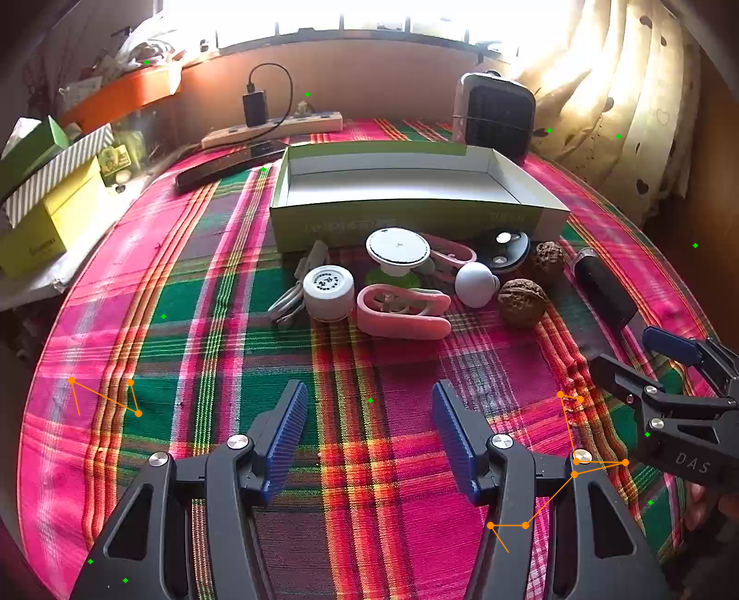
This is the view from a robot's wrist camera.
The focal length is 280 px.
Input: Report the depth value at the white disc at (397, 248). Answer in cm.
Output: Around 14.5 centimeters.
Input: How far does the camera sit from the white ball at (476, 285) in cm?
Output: Around 14.8 centimeters.
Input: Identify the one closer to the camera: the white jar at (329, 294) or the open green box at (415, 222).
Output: The white jar.
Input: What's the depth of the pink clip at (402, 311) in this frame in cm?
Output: Around 14.0 centimeters.
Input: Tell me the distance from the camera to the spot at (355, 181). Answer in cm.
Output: Around 26.2 centimeters.
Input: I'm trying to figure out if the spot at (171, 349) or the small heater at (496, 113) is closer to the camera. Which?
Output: The spot at (171, 349).
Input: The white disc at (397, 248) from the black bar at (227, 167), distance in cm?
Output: Around 27.7 centimeters.
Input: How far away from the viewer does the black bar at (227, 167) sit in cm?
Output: Around 28.5 centimeters.
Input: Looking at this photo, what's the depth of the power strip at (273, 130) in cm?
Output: Around 38.6 centimeters.
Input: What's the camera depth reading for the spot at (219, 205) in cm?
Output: Around 24.0 centimeters.
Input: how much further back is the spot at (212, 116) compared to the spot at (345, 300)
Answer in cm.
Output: Around 30.9 centimeters.
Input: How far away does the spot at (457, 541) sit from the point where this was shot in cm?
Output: Around 8.2 centimeters.
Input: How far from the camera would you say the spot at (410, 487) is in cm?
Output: Around 9.9 centimeters.
